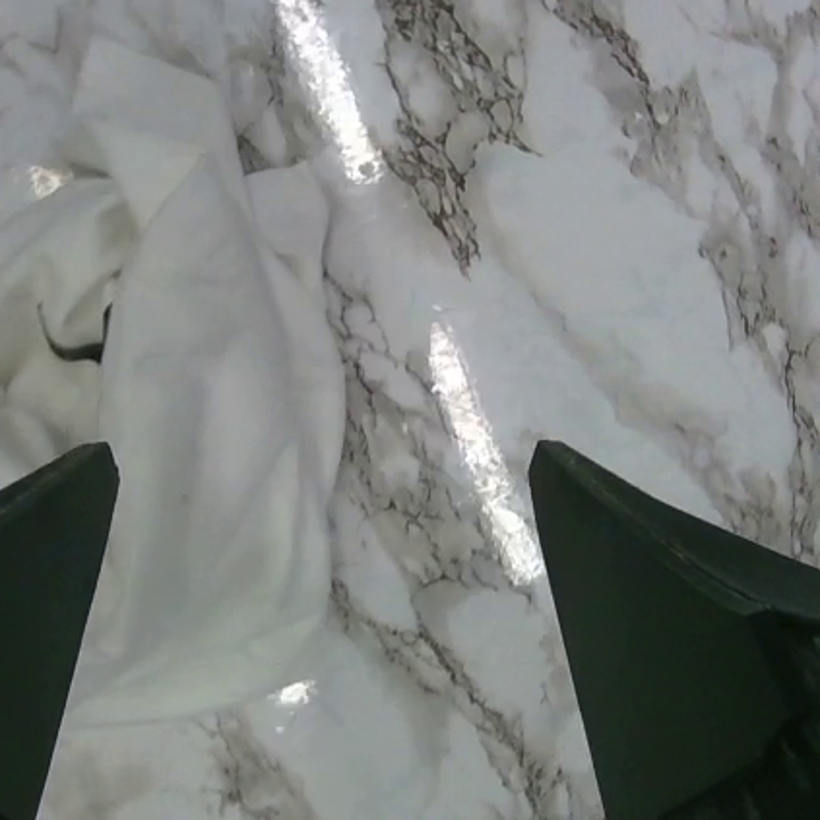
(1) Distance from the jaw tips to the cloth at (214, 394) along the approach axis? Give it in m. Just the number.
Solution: 0.062
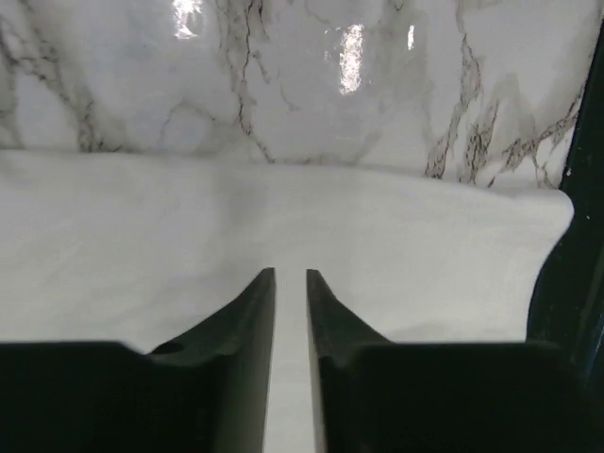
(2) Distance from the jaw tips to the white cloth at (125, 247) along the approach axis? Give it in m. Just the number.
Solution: 0.035
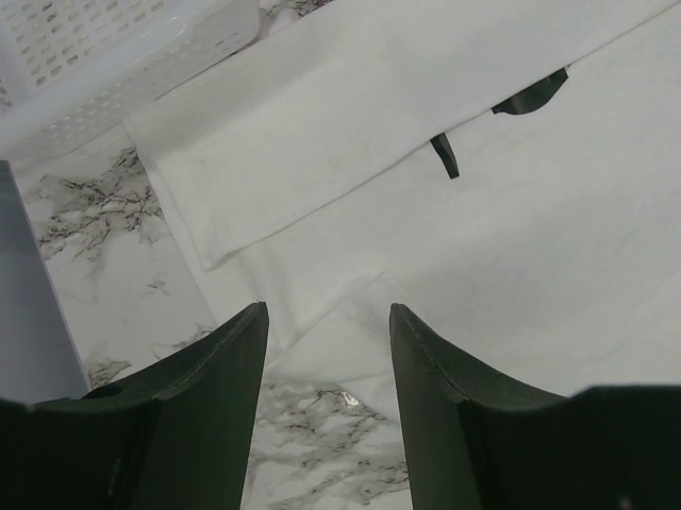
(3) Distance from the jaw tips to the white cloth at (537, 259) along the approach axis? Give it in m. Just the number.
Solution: 0.096
